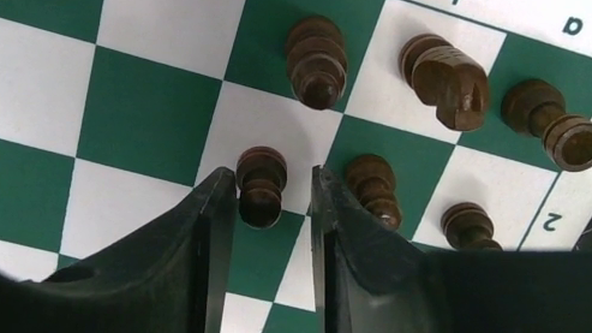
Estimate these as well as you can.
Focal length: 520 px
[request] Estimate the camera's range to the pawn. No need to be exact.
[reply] 149mm
